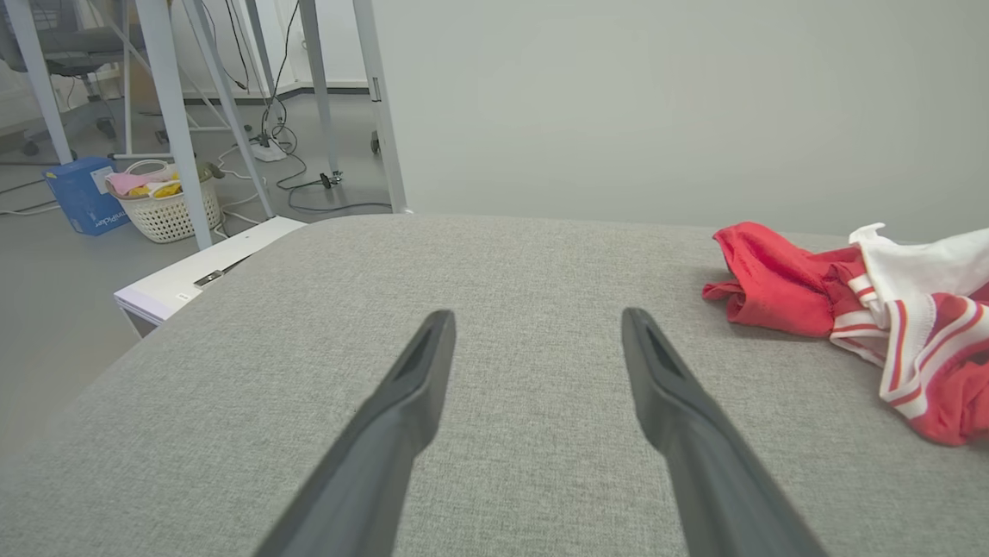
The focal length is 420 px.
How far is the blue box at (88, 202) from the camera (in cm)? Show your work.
Physical size: about 21.6 cm
Edge pixels: (75, 160), (99, 234)
Apparent size = sqrt((99 - 75)^2 + (234 - 160)^2) = 78 px
Depth = focal length * physical size / apparent size = 420 * 21.6 / 78 = 116.3 cm
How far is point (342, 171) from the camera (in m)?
1.641
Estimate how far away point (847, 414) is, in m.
0.222
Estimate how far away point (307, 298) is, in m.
0.327
